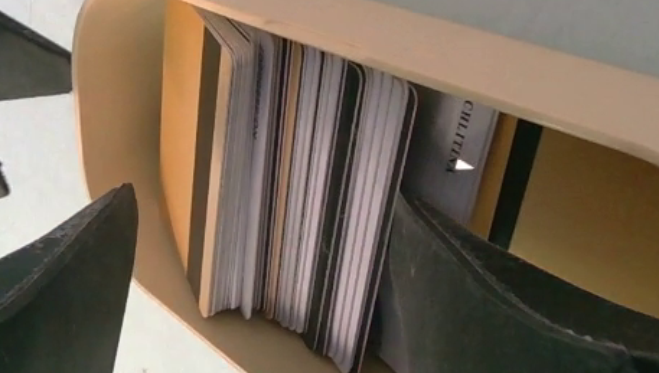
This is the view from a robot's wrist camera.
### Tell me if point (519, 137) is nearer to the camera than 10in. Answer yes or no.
Yes.

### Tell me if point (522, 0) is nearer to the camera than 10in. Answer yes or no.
Yes.

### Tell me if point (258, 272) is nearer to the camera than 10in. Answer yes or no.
Yes.

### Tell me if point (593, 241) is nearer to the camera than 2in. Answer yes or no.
No.

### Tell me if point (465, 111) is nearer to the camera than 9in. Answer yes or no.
Yes.

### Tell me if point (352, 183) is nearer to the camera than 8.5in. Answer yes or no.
Yes.

